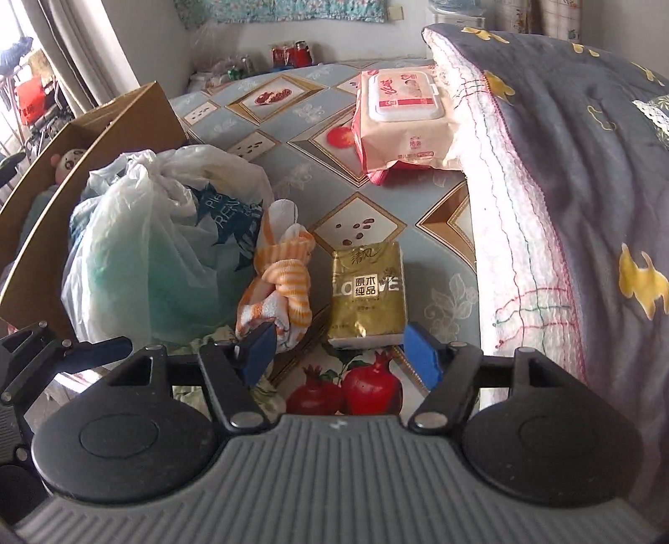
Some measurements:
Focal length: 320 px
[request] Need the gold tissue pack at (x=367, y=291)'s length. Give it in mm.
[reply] Somewhere around 77 millimetres.
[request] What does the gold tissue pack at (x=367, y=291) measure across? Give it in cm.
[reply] 5 centimetres wide.
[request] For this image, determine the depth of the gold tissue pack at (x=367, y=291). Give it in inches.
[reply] Close to 9 inches.
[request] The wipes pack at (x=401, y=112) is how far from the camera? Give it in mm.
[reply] 297 millimetres or so.
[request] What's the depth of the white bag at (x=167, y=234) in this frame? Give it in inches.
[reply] Maybe 8 inches.
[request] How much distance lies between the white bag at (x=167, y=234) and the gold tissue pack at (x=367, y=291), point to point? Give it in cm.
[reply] Around 15 centimetres, point to point.
